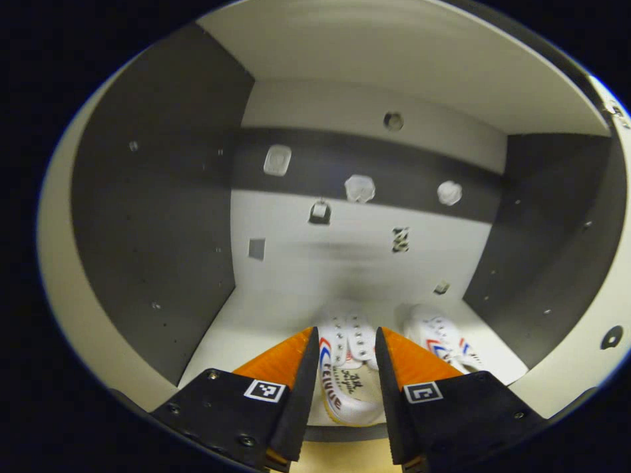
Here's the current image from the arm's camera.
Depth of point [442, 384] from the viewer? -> 5.6 cm
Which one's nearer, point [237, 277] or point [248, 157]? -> Point [248, 157]
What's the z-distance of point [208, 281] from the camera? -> 28.0 cm
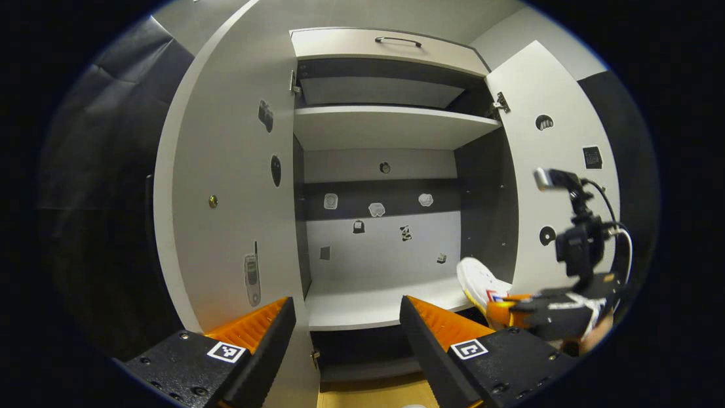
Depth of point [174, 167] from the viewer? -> 6.4 cm
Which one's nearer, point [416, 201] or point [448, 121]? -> Point [448, 121]
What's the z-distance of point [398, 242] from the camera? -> 62.5 cm
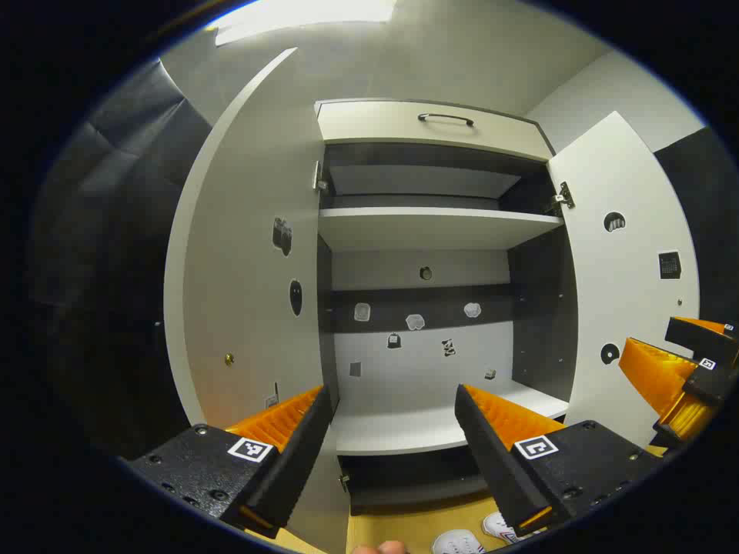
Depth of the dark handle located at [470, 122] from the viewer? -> 39.3 cm
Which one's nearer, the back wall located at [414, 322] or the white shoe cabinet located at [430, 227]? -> The white shoe cabinet
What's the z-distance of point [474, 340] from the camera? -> 59.5 cm
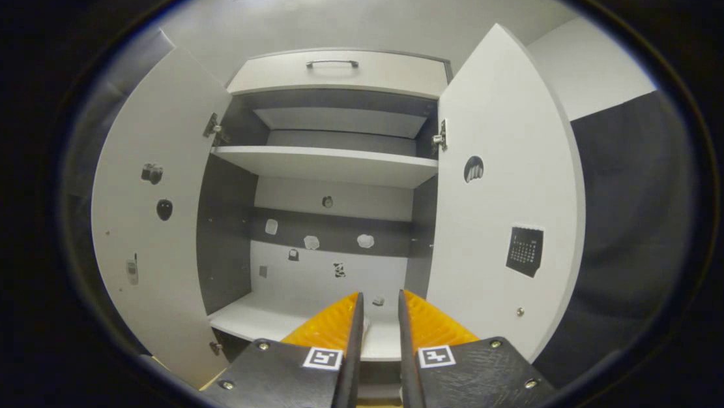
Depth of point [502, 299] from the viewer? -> 13.0 cm
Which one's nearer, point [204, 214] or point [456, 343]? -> Point [456, 343]
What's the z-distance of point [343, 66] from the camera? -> 37.7 cm
